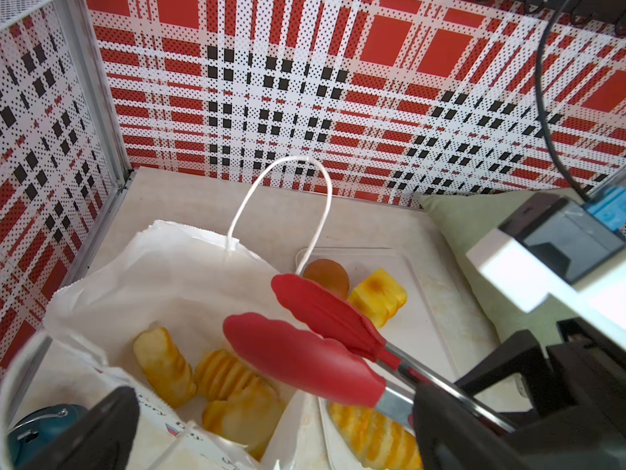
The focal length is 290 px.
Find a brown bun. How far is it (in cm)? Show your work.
Position in the image: (327, 274)
Opposite edges: (309, 263), (349, 286)
Size in pixels = √((349 - 309)² + (286 - 263)²) = 46 px
Real size ≈ 8.7 cm
Distance = focal length · real size / size in pixels = 290 · 8.7 / 46 = 54.8 cm
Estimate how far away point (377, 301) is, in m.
0.526
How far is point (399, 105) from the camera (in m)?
0.606
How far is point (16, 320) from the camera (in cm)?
44.6
